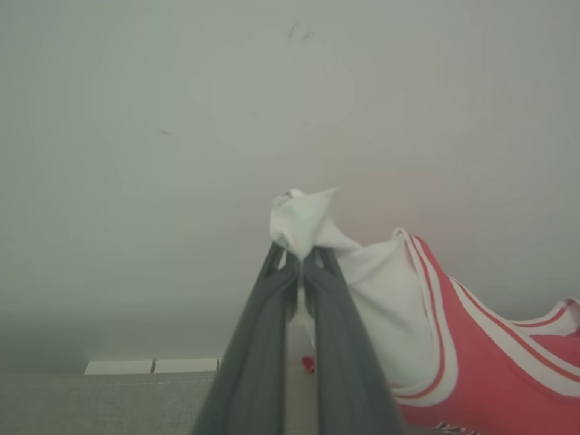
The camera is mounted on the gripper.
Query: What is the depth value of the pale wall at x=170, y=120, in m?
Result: It's 0.268 m away.
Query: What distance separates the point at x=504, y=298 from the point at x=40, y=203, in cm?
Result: About 60.4 cm apart.
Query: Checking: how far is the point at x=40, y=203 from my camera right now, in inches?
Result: Roughly 12.1 in from the viewpoint.
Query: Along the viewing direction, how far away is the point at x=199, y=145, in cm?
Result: The camera is 28.1 cm from the point at x=199, y=145.
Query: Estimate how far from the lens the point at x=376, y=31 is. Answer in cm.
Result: It's roughly 23.2 cm from the lens.
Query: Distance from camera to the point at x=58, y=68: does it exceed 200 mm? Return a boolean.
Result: True
